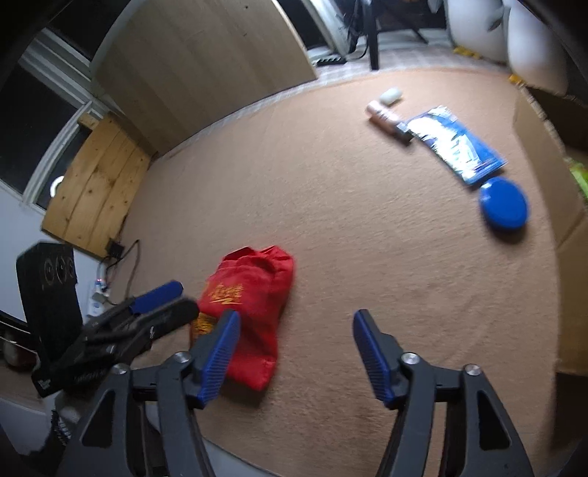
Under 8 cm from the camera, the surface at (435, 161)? No.
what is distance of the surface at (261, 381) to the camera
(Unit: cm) 16.1 cm.
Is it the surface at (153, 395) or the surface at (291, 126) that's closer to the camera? The surface at (153, 395).
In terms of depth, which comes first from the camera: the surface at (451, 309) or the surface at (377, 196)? The surface at (451, 309).
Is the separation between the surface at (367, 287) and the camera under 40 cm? Yes.
